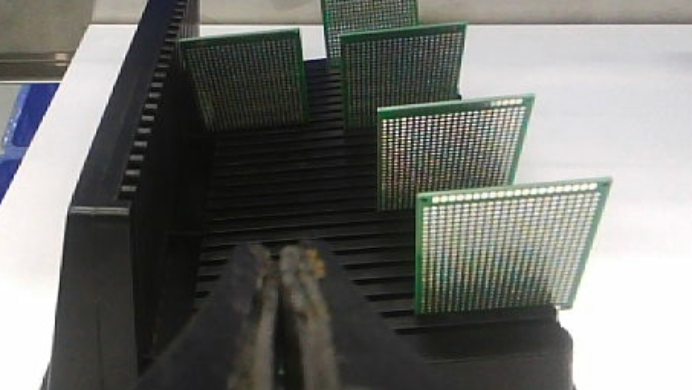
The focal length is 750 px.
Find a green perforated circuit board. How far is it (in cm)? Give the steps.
Location: (497, 247)
Edge pixels: (418, 250), (592, 242)
Apparent span = sqrt((592 - 418)^2 + (250 - 242)^2) = 174 px
True span ≈ 6.0 cm
Distance = focal length * true span / apparent span = 750 * 6.0 / 174 = 25.9 cm
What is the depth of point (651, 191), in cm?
41.5
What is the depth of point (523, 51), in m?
0.567
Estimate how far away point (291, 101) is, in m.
0.407
